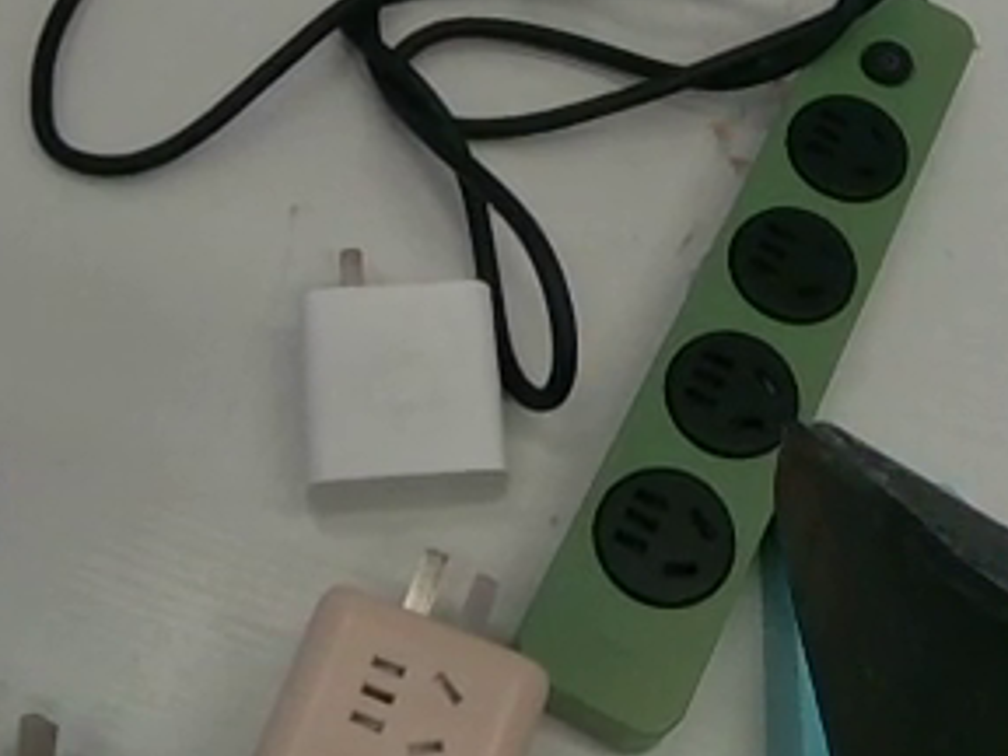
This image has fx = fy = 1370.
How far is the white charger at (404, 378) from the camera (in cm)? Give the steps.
Physical size: about 5.7 cm
Opposite edges: (404, 285), (404, 495)
Size in the image = 495 - 285 = 210 px
Distance = focal length * physical size / size in the image = 1370 * 5.7 / 210 = 37.2 cm
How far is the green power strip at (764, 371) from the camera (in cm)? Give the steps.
Physical size: about 4.4 cm
Opposite edges: (674, 326), (818, 398)
Size in the image = sqrt((818 - 674)^2 + (398 - 326)^2) = 161 px
Distance = focal length * physical size / size in the image = 1370 * 4.4 / 161 = 37.4 cm
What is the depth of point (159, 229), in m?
0.416
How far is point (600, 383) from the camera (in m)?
0.399
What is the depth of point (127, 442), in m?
0.385
